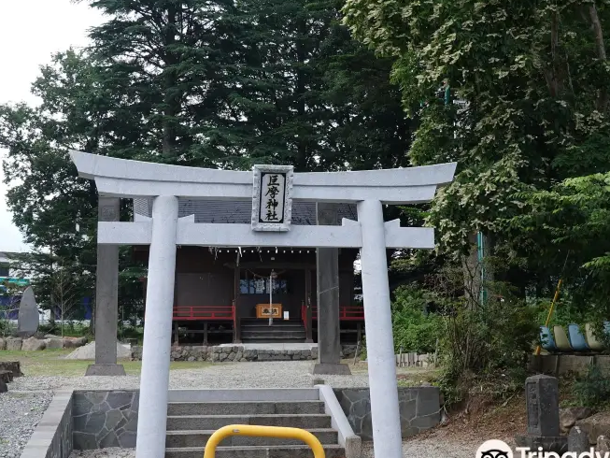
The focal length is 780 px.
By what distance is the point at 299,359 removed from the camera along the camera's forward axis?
78.3 ft

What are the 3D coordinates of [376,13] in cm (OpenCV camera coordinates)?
(113, -338, 1222)

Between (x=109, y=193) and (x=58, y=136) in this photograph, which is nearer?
(x=109, y=193)

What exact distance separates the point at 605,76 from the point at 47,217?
2434 cm

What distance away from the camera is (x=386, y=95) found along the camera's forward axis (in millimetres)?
25117

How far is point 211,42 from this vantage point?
1141 inches

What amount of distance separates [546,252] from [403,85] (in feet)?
16.5

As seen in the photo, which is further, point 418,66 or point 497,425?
point 418,66

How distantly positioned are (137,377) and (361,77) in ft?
46.1

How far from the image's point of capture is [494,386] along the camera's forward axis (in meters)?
11.4

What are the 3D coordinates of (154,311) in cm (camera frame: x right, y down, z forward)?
(-171, 94, 876)

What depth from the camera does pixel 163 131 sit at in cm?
2834

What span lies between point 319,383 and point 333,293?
2953mm

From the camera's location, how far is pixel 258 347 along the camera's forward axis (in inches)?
959

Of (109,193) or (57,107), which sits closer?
(109,193)

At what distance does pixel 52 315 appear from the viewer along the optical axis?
109 feet

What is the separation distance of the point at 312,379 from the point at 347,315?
509 inches

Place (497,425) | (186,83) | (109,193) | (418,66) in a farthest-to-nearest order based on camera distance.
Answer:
(186,83)
(418,66)
(497,425)
(109,193)

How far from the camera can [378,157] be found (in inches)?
1060

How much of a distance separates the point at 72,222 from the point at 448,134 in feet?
70.3

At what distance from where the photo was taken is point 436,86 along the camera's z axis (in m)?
12.4

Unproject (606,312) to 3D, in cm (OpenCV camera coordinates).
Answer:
(400, 111, 1053)

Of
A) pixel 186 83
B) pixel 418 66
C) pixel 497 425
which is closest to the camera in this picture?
pixel 497 425
